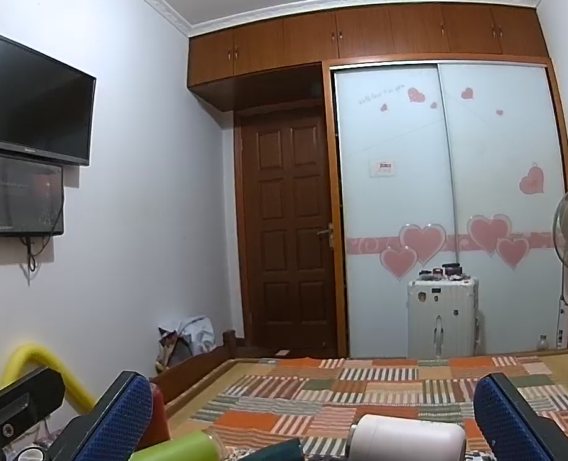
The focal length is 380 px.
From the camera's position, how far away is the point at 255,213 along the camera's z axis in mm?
3124

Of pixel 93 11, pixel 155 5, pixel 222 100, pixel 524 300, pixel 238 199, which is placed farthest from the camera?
pixel 238 199

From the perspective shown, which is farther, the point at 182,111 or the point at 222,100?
the point at 222,100

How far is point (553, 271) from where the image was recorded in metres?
1.910

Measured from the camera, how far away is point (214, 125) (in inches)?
120.96

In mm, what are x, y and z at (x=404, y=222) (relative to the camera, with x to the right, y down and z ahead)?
(721, -58, 2230)

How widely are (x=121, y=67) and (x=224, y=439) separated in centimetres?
191.7

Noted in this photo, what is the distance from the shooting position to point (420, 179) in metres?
2.205

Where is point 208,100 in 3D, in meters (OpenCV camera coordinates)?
(-0.606, -1.045, 2.903)

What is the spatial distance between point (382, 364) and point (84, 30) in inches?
81.71

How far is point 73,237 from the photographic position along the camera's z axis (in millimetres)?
1527

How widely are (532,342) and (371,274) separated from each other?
112.9 centimetres

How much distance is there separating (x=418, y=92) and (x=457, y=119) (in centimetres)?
30.0

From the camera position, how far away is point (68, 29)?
1.437 meters

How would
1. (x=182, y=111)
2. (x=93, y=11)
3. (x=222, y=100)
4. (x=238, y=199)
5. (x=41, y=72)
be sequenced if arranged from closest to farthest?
(x=41, y=72) < (x=93, y=11) < (x=182, y=111) < (x=222, y=100) < (x=238, y=199)

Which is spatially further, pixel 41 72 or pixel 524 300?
pixel 524 300

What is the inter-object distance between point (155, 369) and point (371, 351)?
4.308ft

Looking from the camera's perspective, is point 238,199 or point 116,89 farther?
point 238,199

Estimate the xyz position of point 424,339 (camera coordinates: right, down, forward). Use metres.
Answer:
(0.719, 0.551, 1.817)

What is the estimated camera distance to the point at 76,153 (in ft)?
4.802

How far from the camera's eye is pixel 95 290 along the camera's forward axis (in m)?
1.641

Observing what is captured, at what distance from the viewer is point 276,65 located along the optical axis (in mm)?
2442

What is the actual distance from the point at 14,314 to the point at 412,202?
213.0 centimetres
